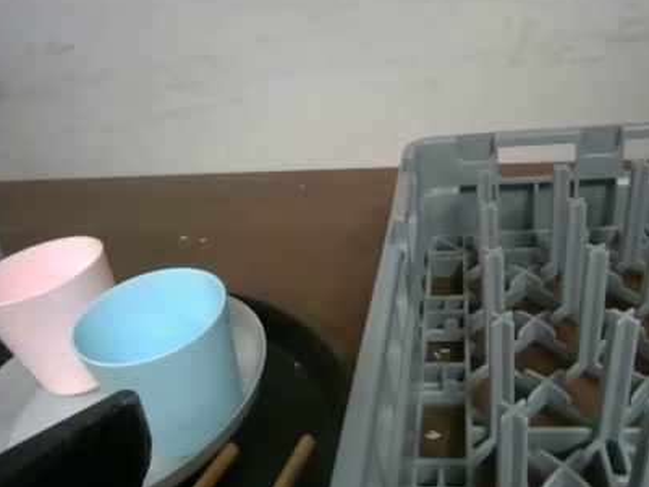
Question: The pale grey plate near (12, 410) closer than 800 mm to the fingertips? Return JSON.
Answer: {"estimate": true}

